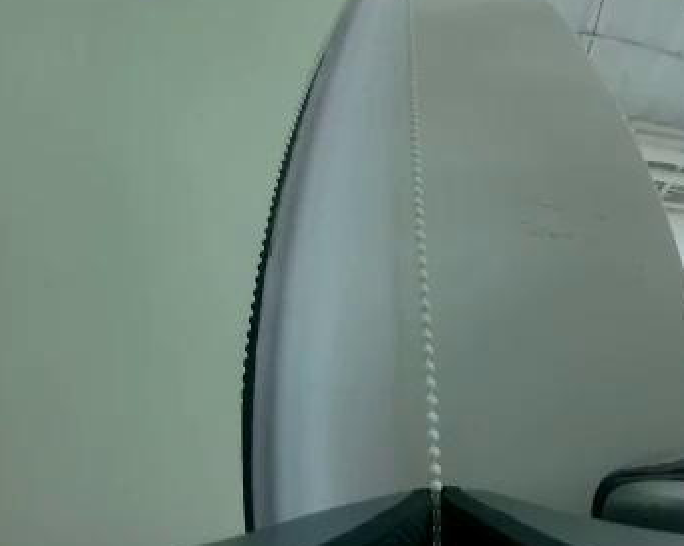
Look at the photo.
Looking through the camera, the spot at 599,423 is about 8.2 centimetres away.
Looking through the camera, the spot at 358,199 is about 17.3 centimetres away.
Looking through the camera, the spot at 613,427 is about 7.9 centimetres away.
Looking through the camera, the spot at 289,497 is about 11.7 centimetres away.
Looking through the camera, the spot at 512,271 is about 12.5 centimetres away.
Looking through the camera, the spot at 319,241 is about 16.9 centimetres away.
